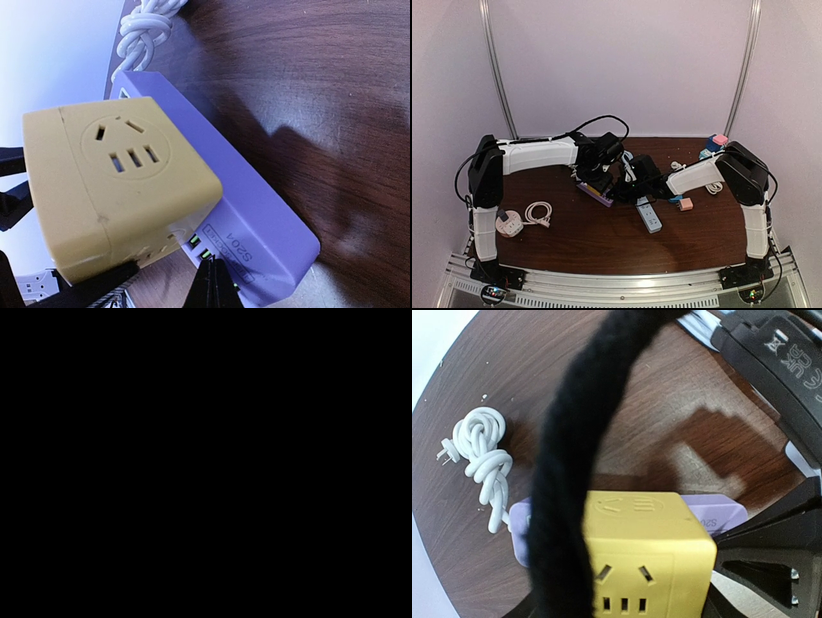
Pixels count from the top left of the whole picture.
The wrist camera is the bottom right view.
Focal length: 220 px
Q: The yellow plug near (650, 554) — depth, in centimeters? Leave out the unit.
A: 6.3
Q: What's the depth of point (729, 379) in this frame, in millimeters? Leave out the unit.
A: 149
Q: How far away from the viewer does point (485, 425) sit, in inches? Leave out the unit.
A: 6.9
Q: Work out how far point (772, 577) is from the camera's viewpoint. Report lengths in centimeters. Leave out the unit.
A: 8.9
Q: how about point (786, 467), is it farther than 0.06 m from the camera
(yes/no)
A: Yes
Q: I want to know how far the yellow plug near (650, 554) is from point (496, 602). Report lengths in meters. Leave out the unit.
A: 0.313
